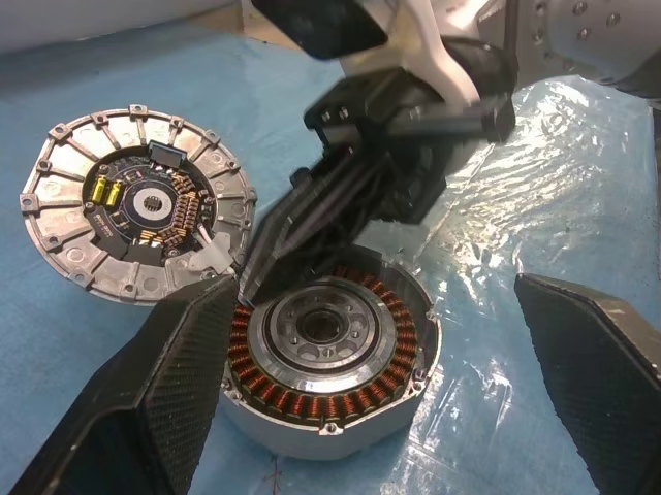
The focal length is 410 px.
- Please tell me the depth of the point at [288, 401] as seen from the camera. Round it.
- About 15 centimeters
- What's the distance from my viewpoint to the point at [164, 419]? Round it.
- About 6 centimeters
- How much more distant than the point at [472, 301] is the point at [626, 131]? Round it.
- About 17 centimeters
- distance camera the point at [101, 129]
Round it.
- About 17 centimeters
- Let me know the depth of the point at [350, 90]. Round it.
- About 16 centimeters
- What is the Euclidean distance between the point at [101, 129] and the point at [164, 419]? Round it.
- About 15 centimeters
- Depth estimate for the point at [83, 134], please. Round it.
- About 16 centimeters
